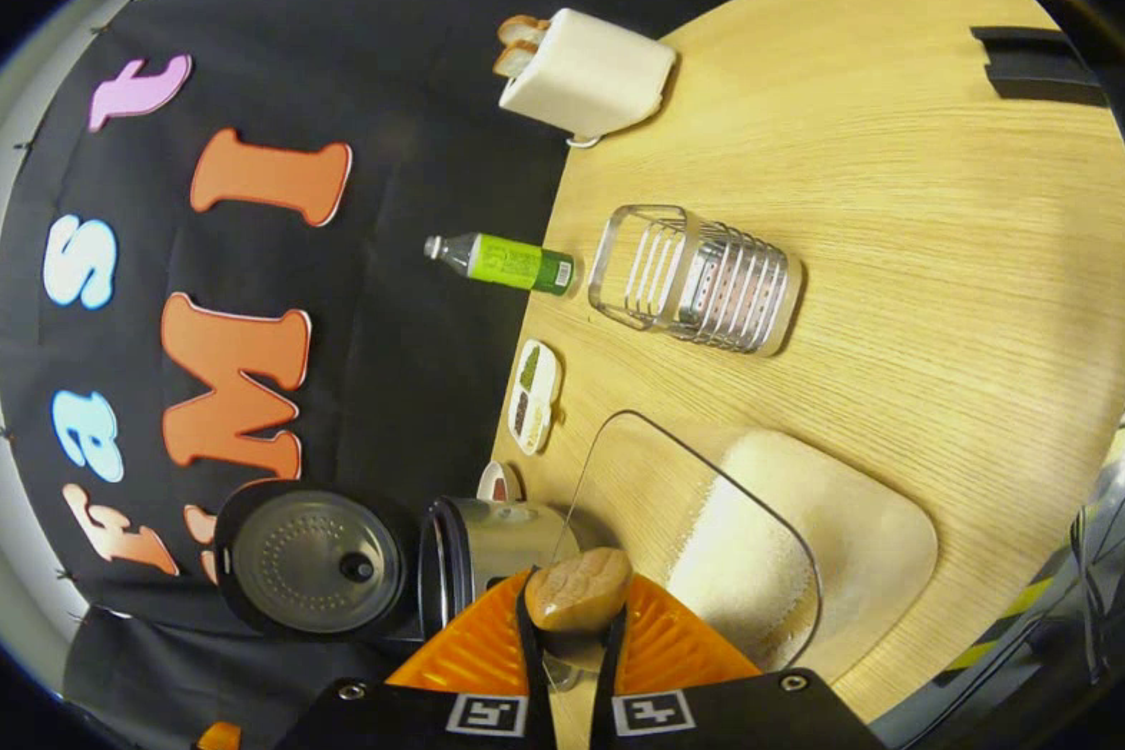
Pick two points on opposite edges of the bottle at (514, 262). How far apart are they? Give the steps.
Physical span ≈ 19.3 cm
Opposite edges: (424, 246), (573, 274)
Span in pixels = sqrt((573 - 424)^2 + (274 - 246)^2) = 152 px
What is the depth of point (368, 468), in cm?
84.6
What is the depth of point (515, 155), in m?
0.727
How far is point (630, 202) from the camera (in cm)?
49.2
